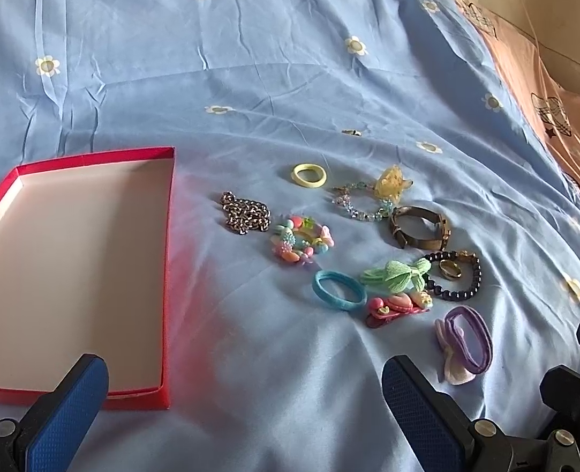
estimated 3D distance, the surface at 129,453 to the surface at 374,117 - 57.6cm
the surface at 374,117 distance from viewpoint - 54.7cm
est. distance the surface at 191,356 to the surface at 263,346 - 4.4cm
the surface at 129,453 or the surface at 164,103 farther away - the surface at 164,103
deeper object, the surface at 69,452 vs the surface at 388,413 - the surface at 388,413
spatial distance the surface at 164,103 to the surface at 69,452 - 52.7cm
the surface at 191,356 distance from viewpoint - 18.3cm
